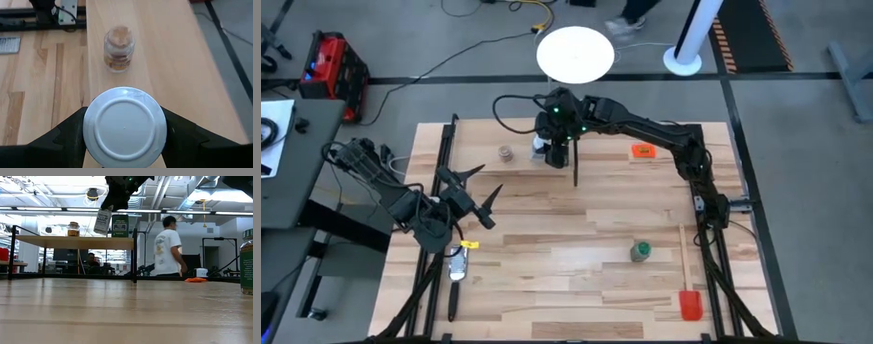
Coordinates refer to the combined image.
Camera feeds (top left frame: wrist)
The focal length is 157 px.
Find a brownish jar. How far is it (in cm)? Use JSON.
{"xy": [119, 48], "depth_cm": 18.7}
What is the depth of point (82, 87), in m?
0.384
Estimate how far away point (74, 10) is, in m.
0.459
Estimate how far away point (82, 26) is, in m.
0.452
